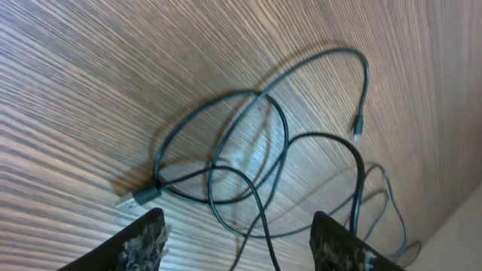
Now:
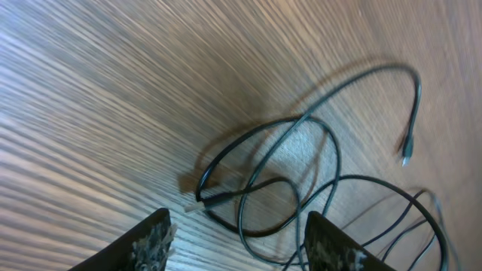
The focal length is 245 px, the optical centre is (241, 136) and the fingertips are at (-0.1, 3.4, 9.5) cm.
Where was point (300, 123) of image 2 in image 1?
[260, 100]
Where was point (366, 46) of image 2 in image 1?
[319, 31]
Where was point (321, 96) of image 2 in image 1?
[280, 75]
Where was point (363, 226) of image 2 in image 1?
[323, 199]
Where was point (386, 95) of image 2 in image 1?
[338, 77]
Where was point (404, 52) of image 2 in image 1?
[352, 37]
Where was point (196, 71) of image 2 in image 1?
[164, 50]
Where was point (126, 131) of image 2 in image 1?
[98, 106]
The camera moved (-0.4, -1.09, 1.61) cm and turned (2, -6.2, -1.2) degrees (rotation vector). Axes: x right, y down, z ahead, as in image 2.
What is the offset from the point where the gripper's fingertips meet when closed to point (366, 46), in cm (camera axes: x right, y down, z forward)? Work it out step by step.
Match in image 1: (319, 31)
Lens distortion: small
Without the rotation = (319, 31) rotated by (-2, 6.2, 1.2) degrees = (350, 39)
Parallax in x = 350 - 366 = -16 px
Pixels from centre = 350 - 241 = 109 px
Depth = (focal length * move right - pixels from centre * move ahead) / parallax = (245 * (-0.4) - 109 * 1.61) / (-16) = (-98 - 175.49) / (-16) = -273.49 / (-16) = 17.1 cm
Right of the camera = (x - centre x) * depth / focal length = (366 - 241) * 17.1 / 245 = 8.7 cm
Down from the camera = (y - centre y) * depth / focal length = (46 - 136) * 17.1 / 245 = -6.3 cm
Offset = (right, down, depth) - fingertips = (8.7, -6.3, 17.1) - (-0.1, 3.4, 9.5) = (8.8, -9.7, 7.6) cm
Between the fingers? no
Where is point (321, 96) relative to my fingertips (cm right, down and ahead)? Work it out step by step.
Match in image 1: (280, 75)
Lens distortion: small, but the parallax is too slight for a reliable depth
Depth: about 17.2 cm
Right of the camera = (x - centre x) * depth / focal length = (321 - 241) * 17.2 / 245 = 5.6 cm
Down from the camera = (y - centre y) * depth / focal length = (96 - 136) * 17.2 / 245 = -2.8 cm
Offset = (right, down, depth) - fingertips = (5.6, -2.8, 17.2) - (-0.1, 3.4, 9.5) = (5.7, -6.2, 7.7) cm
Between the fingers? no
